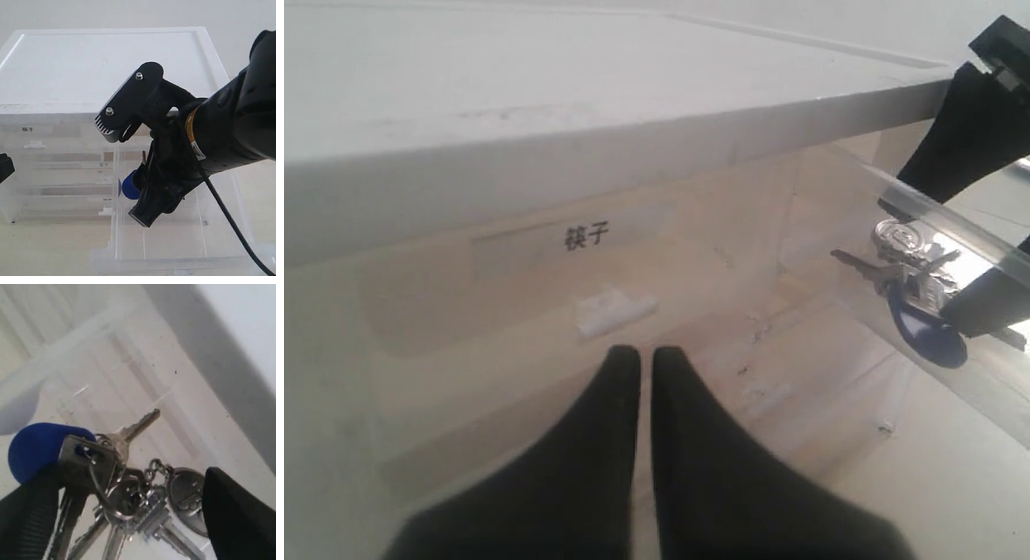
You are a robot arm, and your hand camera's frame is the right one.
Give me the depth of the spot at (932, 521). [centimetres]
32.4
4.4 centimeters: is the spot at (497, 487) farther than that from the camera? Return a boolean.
True
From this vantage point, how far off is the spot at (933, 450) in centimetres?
37.2
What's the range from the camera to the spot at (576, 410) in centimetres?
8.7
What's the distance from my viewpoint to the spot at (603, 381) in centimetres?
9.6
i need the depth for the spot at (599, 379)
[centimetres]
9.8
